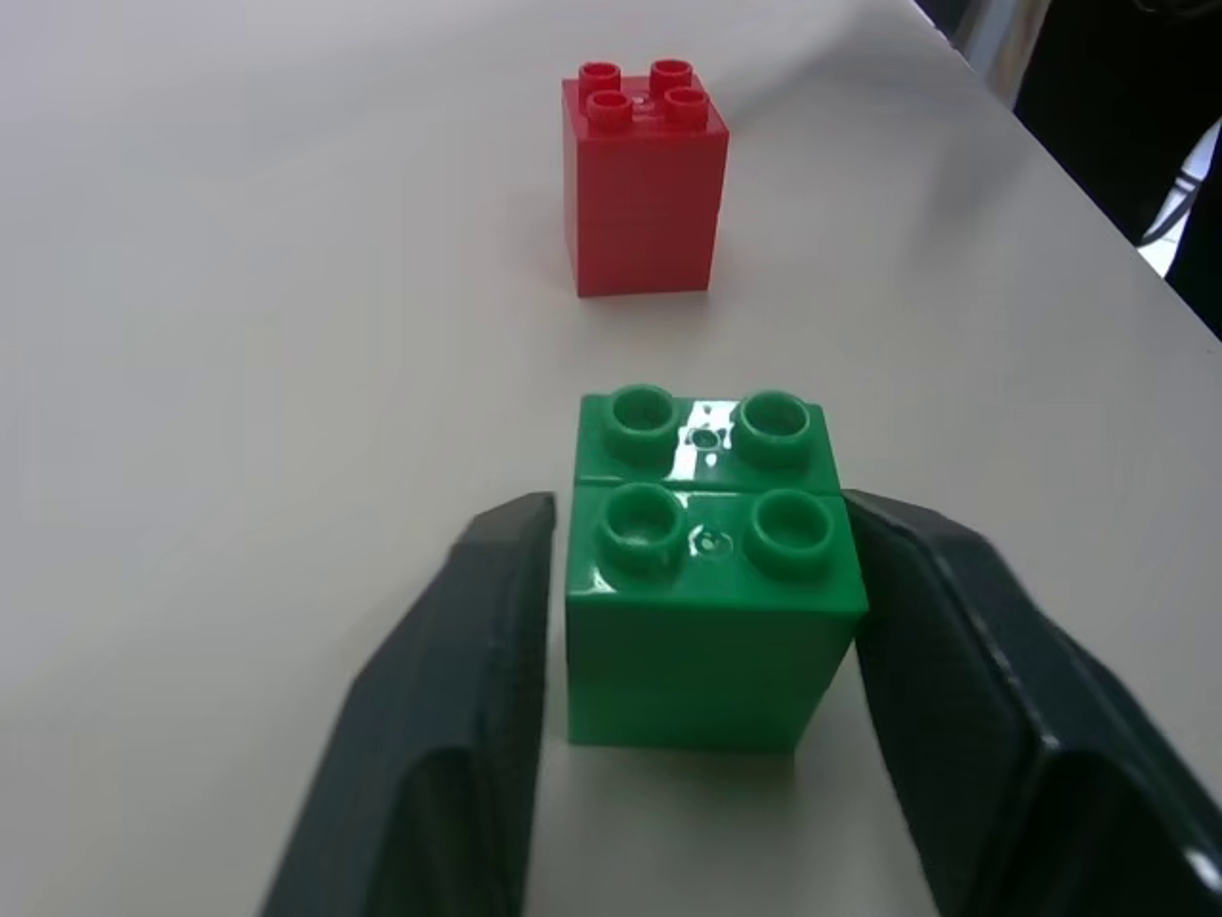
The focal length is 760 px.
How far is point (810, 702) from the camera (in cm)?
9.2
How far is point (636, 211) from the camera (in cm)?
16.2
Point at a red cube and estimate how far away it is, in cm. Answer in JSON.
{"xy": [646, 138], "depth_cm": 15.2}
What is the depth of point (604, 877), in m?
0.085
